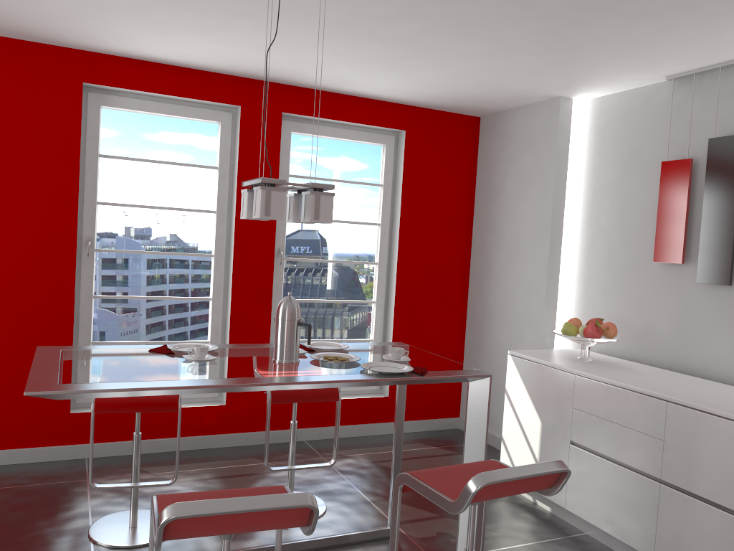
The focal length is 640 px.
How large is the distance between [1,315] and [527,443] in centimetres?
330

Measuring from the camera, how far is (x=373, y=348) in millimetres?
3085

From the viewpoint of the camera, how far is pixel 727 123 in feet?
11.4

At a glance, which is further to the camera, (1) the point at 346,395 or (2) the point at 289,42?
(1) the point at 346,395

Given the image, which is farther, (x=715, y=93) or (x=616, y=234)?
(x=616, y=234)

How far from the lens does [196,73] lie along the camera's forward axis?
427 cm

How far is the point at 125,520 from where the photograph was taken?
3.26m

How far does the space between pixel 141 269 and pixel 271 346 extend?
1799 mm

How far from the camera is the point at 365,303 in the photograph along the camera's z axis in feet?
16.6

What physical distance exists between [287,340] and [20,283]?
7.44 ft

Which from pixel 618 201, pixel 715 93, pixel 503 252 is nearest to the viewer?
pixel 715 93

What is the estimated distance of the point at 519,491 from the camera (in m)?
2.01

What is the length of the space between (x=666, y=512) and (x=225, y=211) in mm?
3264

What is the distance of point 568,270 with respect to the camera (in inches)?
179

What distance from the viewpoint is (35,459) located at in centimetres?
401

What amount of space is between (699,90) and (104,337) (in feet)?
13.1

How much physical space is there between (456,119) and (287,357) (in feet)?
10.5

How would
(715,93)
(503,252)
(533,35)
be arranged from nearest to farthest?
(533,35)
(715,93)
(503,252)

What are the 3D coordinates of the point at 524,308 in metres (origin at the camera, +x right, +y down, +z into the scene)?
(1.15, 0.24, 4.66)

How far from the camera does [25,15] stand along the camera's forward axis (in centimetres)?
338

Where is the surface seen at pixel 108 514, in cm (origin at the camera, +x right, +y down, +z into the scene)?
(-136, 126, 335)

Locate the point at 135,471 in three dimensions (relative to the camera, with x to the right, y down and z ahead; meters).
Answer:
(-1.16, 0.98, 3.17)
